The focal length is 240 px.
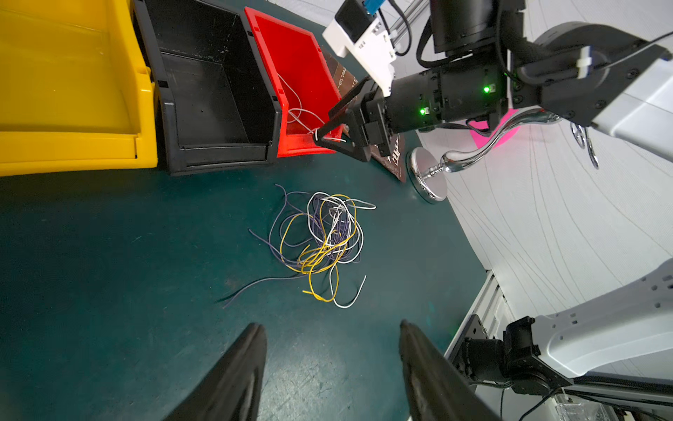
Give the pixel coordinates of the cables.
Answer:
(320, 240)

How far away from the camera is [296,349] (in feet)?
0.880

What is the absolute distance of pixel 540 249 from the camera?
0.593 meters

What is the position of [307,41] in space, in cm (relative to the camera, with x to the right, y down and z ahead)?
(-4.0, -24.4, 38.1)

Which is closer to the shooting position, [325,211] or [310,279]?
[310,279]

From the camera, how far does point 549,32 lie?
19.3cm

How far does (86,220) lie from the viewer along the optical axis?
0.656 ft

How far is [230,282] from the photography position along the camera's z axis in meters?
0.252

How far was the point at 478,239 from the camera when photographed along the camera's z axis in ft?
2.254

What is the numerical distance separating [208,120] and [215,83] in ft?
0.203

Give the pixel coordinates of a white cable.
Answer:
(302,124)

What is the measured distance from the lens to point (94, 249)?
0.646 ft

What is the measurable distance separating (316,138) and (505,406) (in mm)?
609

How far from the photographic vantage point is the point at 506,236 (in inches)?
25.14

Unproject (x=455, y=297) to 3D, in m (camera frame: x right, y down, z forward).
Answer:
(0.267, 0.191, 0.513)

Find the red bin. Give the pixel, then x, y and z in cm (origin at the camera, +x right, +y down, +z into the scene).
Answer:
[291,61], at (-7.0, -22.5, 40.2)

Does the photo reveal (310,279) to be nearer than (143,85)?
No

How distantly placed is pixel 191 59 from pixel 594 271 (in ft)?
2.868

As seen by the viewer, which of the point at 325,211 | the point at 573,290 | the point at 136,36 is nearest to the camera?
the point at 136,36

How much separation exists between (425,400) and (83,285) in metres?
0.252
